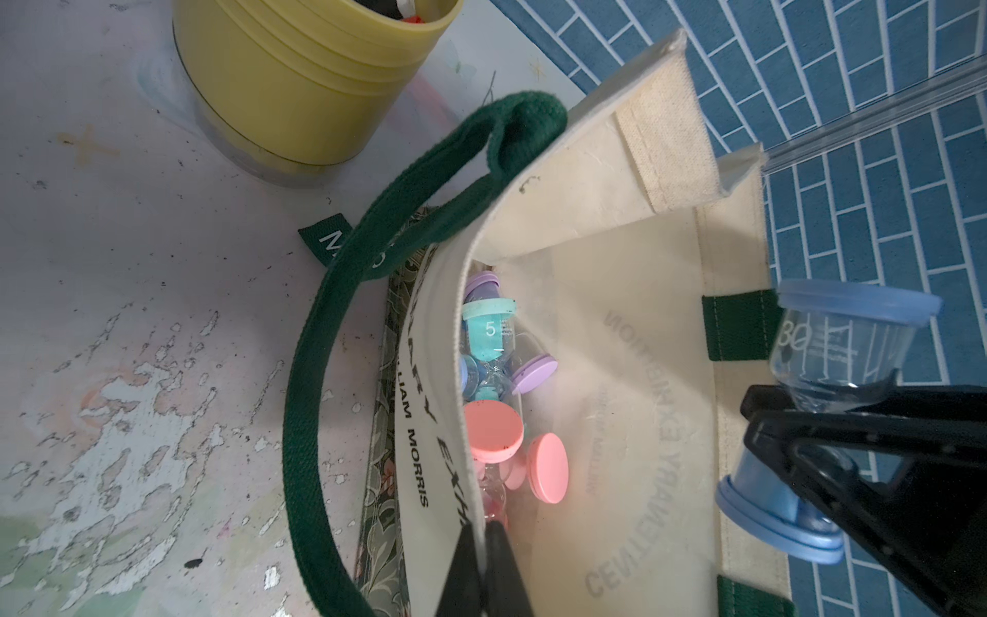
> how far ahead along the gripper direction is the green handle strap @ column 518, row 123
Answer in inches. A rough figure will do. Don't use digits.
two inches
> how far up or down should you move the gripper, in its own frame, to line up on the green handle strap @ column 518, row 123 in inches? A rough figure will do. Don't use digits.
up four inches
